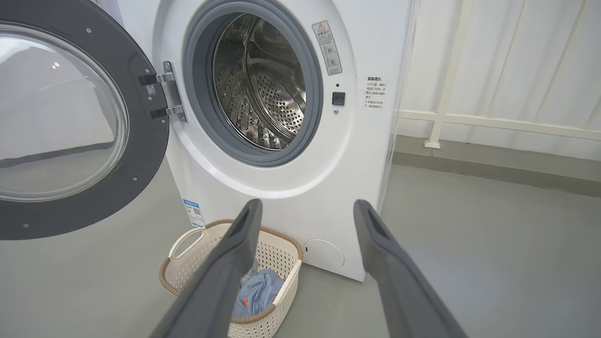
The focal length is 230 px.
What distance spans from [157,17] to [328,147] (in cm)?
41.1

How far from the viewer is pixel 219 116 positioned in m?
0.585

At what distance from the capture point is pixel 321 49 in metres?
0.370

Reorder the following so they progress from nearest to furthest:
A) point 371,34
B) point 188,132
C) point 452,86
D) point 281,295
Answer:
point 371,34 → point 281,295 → point 188,132 → point 452,86

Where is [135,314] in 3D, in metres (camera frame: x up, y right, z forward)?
(-0.344, -0.378, 0.529)

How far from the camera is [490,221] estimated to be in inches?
30.25

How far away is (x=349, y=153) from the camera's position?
1.364 ft

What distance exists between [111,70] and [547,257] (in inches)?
45.14

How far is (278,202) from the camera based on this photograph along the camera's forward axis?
1.798 feet

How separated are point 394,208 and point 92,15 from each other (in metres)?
0.934

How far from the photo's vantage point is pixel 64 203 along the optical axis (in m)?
0.427

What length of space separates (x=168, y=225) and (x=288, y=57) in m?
0.686

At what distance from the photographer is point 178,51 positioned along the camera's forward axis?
0.480 metres

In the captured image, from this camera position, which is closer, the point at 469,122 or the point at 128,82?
the point at 128,82

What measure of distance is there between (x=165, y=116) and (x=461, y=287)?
0.814 metres

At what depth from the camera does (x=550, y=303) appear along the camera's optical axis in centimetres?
50.5

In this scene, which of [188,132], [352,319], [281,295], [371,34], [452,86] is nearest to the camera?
[371,34]

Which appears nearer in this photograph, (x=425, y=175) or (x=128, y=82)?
(x=128, y=82)

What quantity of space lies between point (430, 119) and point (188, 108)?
1040 millimetres

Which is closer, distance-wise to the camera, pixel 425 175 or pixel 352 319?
pixel 352 319

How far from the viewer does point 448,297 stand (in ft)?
1.752

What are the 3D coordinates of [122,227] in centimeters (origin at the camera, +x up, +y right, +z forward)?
(-21.0, -61.0, 80.1)

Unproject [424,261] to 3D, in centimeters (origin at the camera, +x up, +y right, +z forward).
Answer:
(-25.8, 34.2, 63.2)
